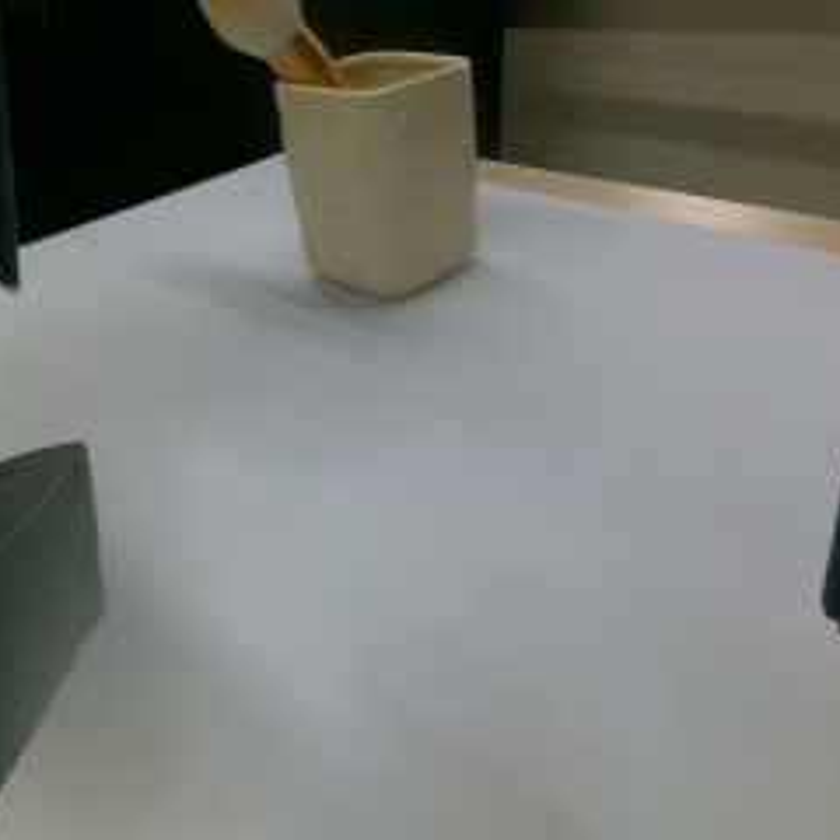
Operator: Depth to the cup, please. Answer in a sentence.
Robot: The cup lies at roughly 35.3 centimetres from the camera.
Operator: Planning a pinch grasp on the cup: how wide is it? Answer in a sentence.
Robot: The physical width of the cup comes out to 9.5 centimetres.
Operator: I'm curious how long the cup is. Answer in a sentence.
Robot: At its longest, the cup measures roughly 13.7 centimetres.
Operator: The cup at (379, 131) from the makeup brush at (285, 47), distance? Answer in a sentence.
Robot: A string stretched from the cup at (379, 131) to the makeup brush at (285, 47) would measure 6.7 centimetres.
